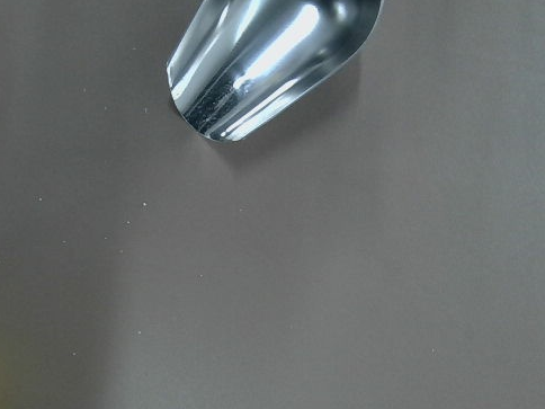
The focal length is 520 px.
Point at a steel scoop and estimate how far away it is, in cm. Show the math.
Location: (265, 38)
Edges: (170, 59), (349, 59)
Apparent size = 349 - 170 = 179 px
Physical size ≈ 11.2 cm
Distance from the camera = focal length · physical size / apparent size = 520 · 11.2 / 179 = 32.5 cm
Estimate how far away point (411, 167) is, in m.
0.352
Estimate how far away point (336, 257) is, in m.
0.353
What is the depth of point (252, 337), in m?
0.353
